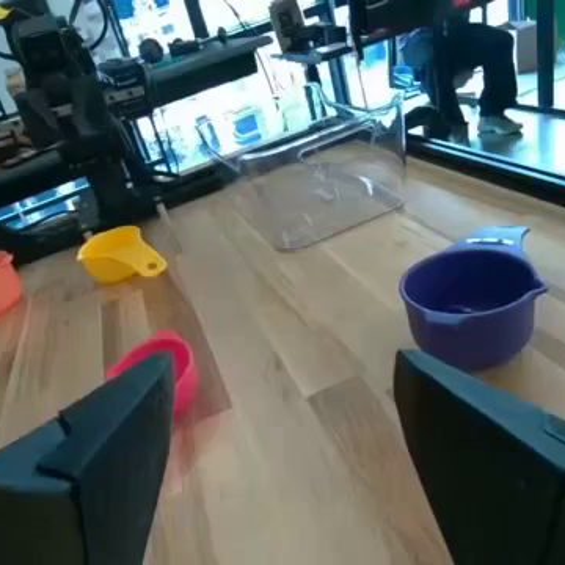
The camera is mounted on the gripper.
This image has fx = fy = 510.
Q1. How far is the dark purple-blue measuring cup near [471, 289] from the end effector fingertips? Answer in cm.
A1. 26.5

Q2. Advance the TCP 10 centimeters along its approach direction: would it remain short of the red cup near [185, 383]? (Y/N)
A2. Y.

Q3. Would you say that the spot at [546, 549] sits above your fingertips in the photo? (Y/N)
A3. N.

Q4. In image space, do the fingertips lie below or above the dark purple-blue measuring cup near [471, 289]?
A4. Below.

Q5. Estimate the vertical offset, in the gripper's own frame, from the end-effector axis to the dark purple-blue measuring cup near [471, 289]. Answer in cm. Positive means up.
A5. -6.4

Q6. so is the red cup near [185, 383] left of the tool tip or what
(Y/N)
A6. Y.

